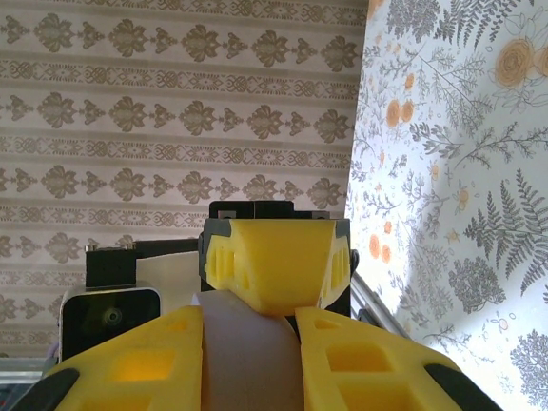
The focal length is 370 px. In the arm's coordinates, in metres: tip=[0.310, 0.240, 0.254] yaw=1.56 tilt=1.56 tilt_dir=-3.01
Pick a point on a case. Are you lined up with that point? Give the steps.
Case: at (248, 355)
Where the gripper would land if lowered vertically: (251, 323)
Offset right in the picture ≈ 0.006 m
Offset up in the picture ≈ -0.012 m
Picture right, in the arm's axes = (cos(yaw), sin(yaw)) = (cos(1.56), sin(1.56)) = (0.011, 1.000)
Picture up, in the arm's axes = (-sin(yaw), cos(yaw)) = (-1.000, 0.011)
Move = offset right × picture right + offset up × picture up = 0.006 × (0.011, 1.000) + (-0.012) × (-1.000, 0.011) = (0.012, 0.006) m
New position = tip + move = (0.310, 0.240) + (0.012, 0.006) = (0.322, 0.246) m
Length of the move = √(0.012² + 0.006²) = 0.013 m
Lined up (within 0.02 m)? 0.013 < 0.02, so yes
